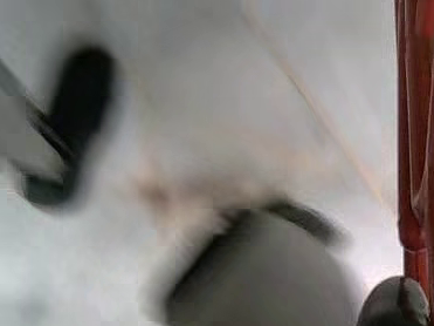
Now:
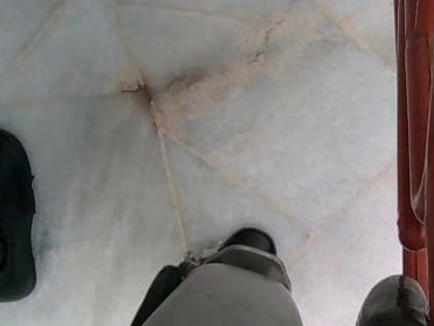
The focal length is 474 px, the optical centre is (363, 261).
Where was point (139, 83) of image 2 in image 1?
[156, 187]
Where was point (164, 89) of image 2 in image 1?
[178, 194]
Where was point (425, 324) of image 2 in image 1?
on the gripper
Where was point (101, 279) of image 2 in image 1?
out of view
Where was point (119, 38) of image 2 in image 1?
[147, 142]
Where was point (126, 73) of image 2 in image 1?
[146, 175]
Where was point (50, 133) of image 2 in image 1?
[61, 216]
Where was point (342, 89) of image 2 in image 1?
[349, 230]
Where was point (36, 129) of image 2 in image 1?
[49, 210]
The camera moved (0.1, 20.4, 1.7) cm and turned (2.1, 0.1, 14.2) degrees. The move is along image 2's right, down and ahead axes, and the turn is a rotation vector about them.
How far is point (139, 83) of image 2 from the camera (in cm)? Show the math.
Match in image 1: (156, 187)
Lens distortion: small
With the camera's turn undone = (156, 187) rotated by (-2.1, -0.1, -14.2) degrees = (146, 257)
Shift in y = 257 − 83 = 174 px
Pixels from centre = 257 − 261 = -4 px
Depth = (focal length × move down − pixels from centre × move ahead) / shift = (474 × 20.4 − (-4) × 1.7) / 174 = (9669.6 − (-6.8)) / 174 = 9676.4 / 174 = 55.6 cm
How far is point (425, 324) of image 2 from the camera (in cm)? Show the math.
Match in image 1: it moves with the camera, so can't triangulate
Depth by eye ≈ 6.4 cm
